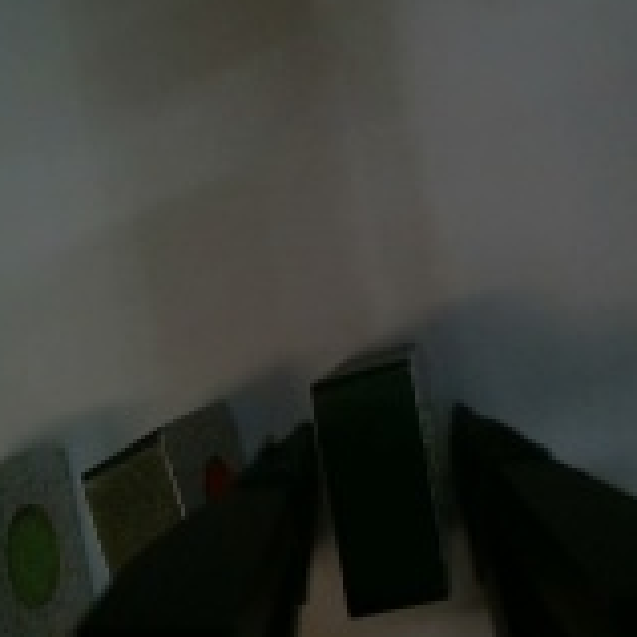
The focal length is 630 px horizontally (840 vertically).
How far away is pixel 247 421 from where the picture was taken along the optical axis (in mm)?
166

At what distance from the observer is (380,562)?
0.403 ft

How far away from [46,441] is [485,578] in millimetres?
125

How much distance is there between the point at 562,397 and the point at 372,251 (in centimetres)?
5.3

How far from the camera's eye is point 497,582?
4.56 inches

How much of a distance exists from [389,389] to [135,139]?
0.298 ft

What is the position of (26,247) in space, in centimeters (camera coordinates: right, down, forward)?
(-8.0, -1.4, 17.9)

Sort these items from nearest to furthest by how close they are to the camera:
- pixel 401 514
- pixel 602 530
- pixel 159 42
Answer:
pixel 602 530, pixel 401 514, pixel 159 42

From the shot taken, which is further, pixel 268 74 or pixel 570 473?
pixel 268 74

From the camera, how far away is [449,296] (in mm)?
154

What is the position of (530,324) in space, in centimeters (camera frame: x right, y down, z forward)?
(5.1, 0.1, 14.9)

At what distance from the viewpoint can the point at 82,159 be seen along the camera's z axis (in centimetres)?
17.5

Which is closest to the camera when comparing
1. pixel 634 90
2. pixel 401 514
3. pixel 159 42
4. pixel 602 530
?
pixel 602 530

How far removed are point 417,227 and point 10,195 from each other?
112 mm

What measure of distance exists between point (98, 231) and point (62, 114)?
0.03 metres

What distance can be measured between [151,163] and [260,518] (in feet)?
0.32

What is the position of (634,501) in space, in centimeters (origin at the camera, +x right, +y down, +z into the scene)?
(4.8, 2.1, 9.2)

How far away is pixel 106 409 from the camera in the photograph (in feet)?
0.57

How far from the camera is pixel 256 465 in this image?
0.12m

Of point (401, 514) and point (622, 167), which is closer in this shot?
point (401, 514)

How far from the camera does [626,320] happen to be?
0.474ft

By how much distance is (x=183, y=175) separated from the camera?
6.64 inches

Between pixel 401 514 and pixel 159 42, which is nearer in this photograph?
pixel 401 514
